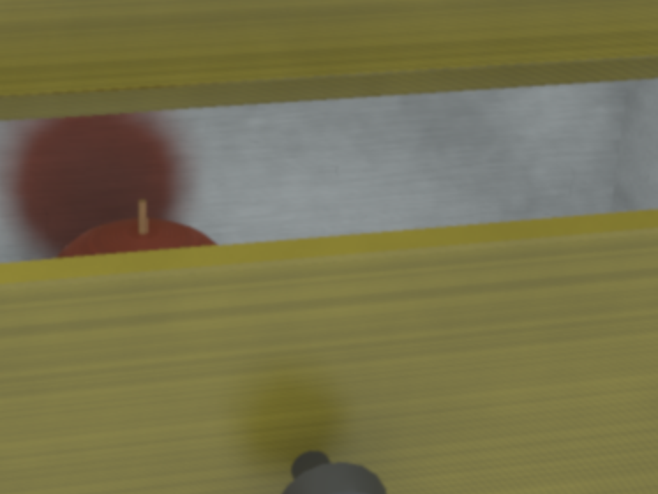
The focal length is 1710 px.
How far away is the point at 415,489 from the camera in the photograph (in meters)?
0.425

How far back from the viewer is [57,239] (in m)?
0.566

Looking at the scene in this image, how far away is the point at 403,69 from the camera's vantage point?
0.459 m

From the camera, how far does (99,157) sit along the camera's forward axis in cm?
55.7

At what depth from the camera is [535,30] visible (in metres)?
0.464

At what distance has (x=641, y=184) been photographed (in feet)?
1.939
